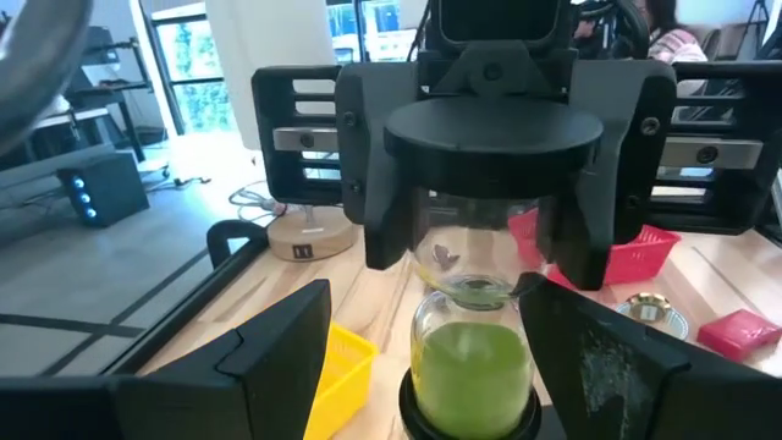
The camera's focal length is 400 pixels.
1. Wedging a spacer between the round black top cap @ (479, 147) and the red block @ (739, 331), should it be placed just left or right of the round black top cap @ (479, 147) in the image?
Right.
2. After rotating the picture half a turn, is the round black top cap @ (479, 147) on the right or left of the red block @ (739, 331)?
Right.
